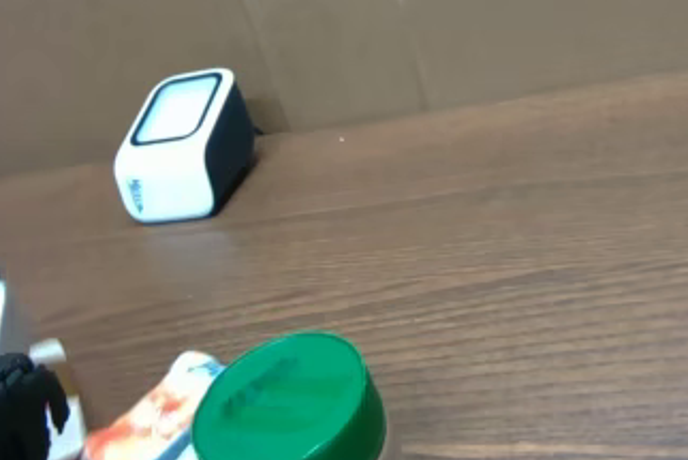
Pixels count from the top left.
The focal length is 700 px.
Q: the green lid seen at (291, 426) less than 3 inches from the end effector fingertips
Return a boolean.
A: False
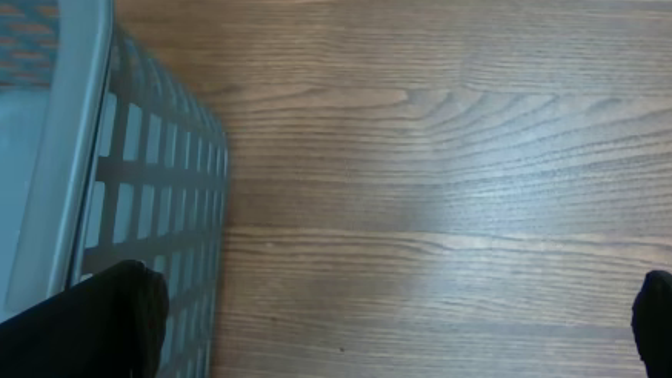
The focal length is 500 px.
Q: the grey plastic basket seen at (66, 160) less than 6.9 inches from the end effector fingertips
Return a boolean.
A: True
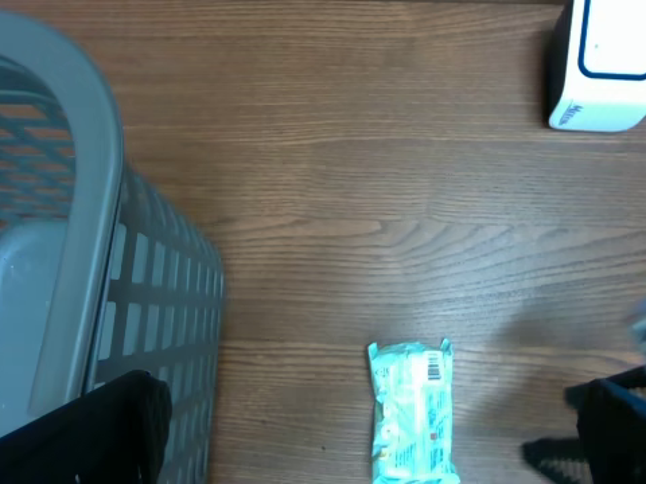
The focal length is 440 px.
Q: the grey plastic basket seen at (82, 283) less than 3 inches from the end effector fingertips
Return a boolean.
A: False
